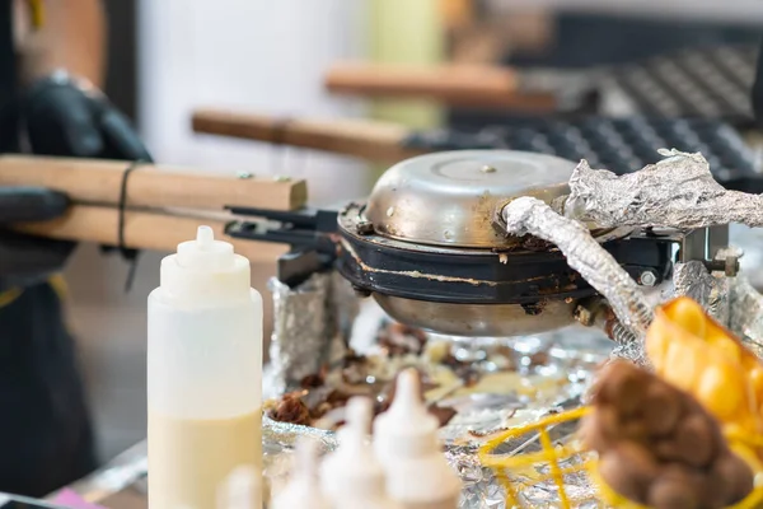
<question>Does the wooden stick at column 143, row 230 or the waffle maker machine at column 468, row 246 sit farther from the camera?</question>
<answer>The wooden stick</answer>
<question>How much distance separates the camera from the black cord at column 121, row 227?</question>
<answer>111.7 centimetres</answer>
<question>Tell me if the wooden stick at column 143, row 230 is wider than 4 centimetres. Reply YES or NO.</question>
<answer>NO</answer>
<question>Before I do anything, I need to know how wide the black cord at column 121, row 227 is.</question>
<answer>0.4 centimetres</answer>
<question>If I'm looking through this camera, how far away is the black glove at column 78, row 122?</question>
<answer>127.4 centimetres</answer>
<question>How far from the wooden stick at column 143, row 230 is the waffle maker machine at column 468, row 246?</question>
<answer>30.1 centimetres</answer>
